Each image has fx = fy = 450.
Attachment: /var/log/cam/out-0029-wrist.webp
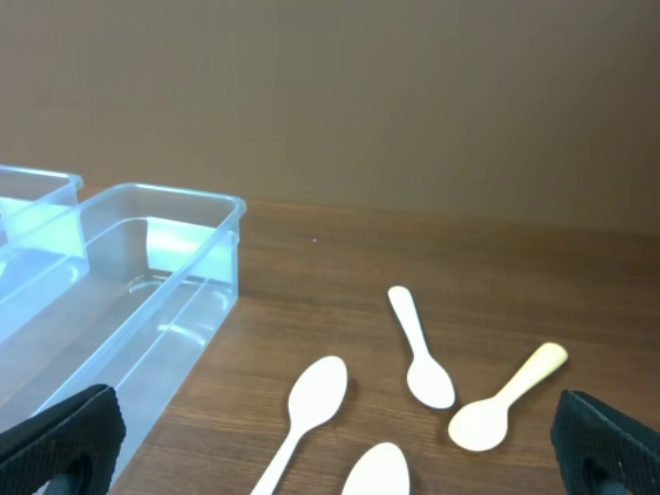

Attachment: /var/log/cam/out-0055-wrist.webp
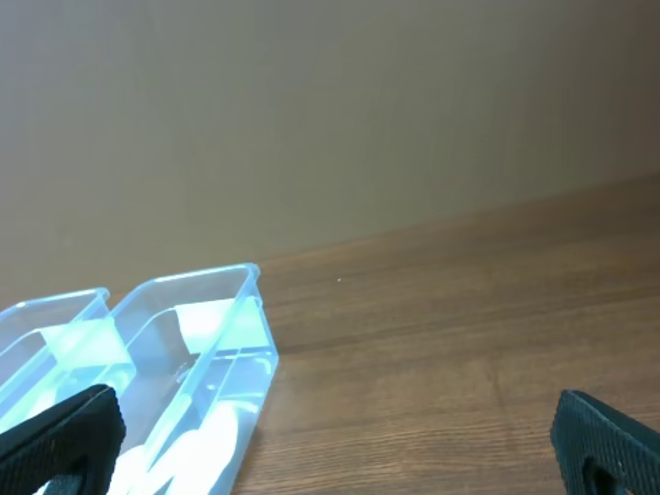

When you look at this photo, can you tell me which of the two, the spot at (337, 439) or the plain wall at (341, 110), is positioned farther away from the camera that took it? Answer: Probably the plain wall at (341, 110).
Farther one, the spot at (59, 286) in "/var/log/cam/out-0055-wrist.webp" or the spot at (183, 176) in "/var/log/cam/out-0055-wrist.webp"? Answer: That would be the spot at (59, 286) in "/var/log/cam/out-0055-wrist.webp".
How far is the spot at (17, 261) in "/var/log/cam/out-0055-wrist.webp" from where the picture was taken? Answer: Its depth is about 67.8 cm.
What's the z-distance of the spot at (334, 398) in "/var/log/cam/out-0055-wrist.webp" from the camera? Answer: Approximately 36.8 cm.
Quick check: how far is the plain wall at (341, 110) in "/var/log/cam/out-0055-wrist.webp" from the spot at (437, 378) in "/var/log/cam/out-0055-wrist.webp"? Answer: Straight line: 34.8 cm.
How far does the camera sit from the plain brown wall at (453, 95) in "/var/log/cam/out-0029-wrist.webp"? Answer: That's 54.1 cm.
